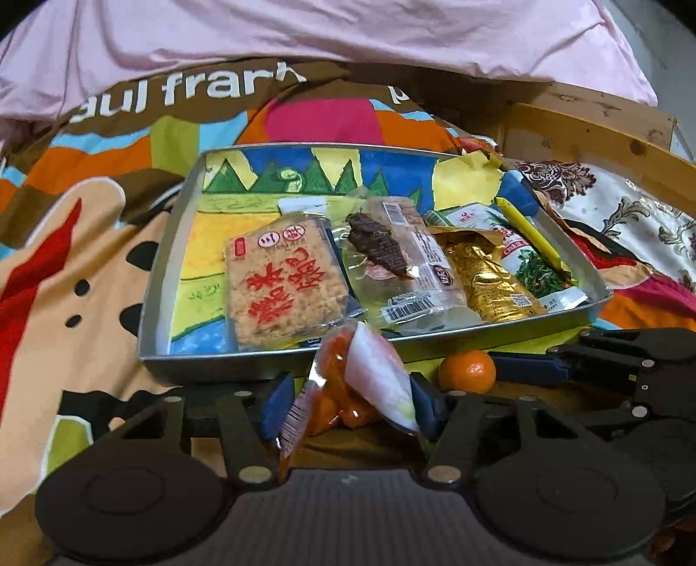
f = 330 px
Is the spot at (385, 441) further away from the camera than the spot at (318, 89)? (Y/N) N
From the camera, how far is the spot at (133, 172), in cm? About 23.3 centimetres
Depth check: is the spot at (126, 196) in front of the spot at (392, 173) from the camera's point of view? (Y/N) Y
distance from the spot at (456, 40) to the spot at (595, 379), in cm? About 55.8 centimetres
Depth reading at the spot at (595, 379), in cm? About 12.6 centimetres
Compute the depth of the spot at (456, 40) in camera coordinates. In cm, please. About 39.3 centimetres
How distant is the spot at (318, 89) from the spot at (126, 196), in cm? About 28.1 centimetres
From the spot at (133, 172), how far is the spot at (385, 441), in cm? About 30.2 centimetres
